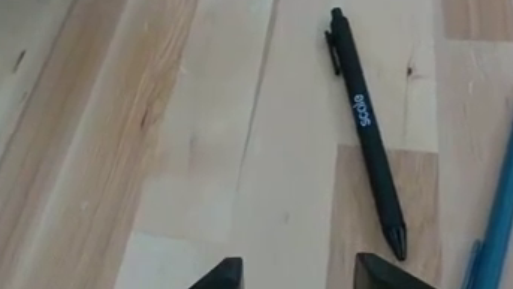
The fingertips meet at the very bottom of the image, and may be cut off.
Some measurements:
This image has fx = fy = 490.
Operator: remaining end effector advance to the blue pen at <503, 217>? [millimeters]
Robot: Approximately 90 millimeters.
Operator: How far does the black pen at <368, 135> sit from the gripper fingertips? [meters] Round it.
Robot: The fingertips are 0.13 meters from the black pen at <368, 135>.
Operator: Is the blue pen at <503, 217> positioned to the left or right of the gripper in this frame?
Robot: Right, no doubt.
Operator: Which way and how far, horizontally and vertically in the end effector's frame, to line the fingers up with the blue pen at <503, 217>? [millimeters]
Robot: The sideways and vertical offset from the gripper's axis to the blue pen at <503, 217> is 95 millimeters right and 24 millimeters down.
